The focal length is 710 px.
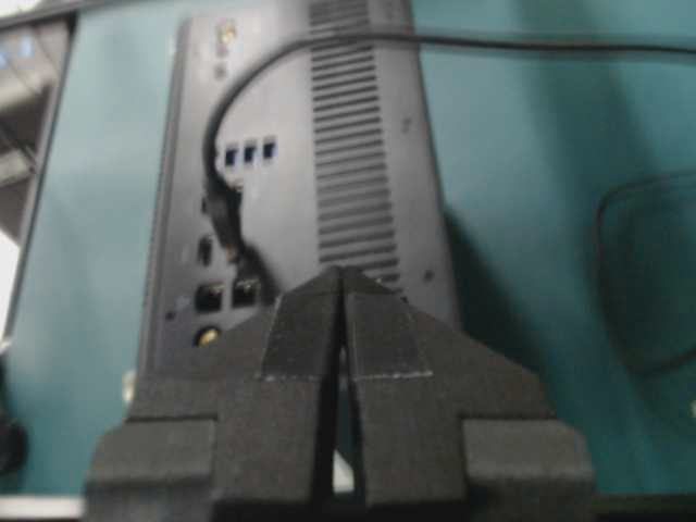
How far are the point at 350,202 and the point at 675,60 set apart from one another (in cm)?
35.7

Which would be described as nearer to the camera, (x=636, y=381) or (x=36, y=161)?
(x=636, y=381)

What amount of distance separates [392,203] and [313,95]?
0.073m

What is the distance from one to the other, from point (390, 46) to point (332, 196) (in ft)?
0.284

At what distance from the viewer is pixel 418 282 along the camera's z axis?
0.794 feet

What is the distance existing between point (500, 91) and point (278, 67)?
25.3 cm

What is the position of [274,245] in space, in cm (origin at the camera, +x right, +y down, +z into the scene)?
(-2.6, -1.0, 26.5)

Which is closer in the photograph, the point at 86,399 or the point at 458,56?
the point at 86,399

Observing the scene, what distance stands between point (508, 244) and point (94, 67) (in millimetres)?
412

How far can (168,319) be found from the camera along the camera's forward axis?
25.5 cm

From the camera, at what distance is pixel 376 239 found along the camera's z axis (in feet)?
0.840

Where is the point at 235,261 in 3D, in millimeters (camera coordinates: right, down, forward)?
(-41, -4, 264)

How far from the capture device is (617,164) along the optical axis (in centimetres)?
47.0

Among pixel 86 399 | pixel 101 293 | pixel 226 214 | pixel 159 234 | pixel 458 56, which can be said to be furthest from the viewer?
pixel 458 56

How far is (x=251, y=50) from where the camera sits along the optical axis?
0.332 m

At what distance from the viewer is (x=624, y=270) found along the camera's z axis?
43.0cm

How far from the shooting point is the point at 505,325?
1.401ft

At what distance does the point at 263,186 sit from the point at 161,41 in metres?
0.415

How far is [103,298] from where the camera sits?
496 mm

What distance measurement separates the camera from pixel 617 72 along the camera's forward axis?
51.2 cm

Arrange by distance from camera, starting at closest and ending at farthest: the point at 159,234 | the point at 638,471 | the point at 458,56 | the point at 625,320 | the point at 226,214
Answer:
the point at 226,214 < the point at 159,234 < the point at 638,471 < the point at 625,320 < the point at 458,56

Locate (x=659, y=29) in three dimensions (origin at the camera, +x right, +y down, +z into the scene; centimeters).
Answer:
(23.3, -17.9, 52.3)

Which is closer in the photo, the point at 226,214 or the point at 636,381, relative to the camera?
the point at 226,214
